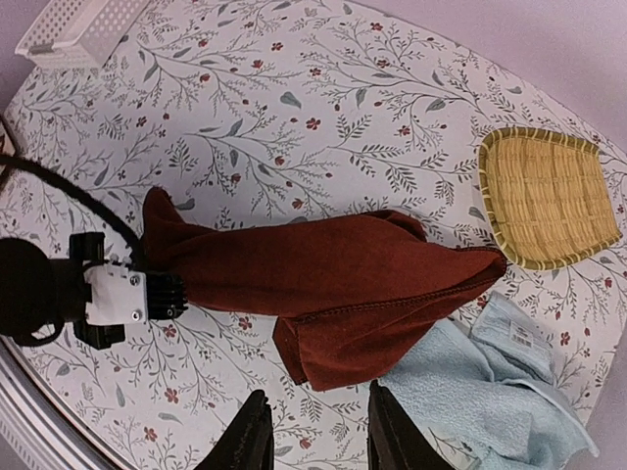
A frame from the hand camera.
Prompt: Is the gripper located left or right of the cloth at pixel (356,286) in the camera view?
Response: left

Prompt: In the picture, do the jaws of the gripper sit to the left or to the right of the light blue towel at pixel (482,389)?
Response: left

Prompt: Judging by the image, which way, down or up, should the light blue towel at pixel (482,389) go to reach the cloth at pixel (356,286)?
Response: up

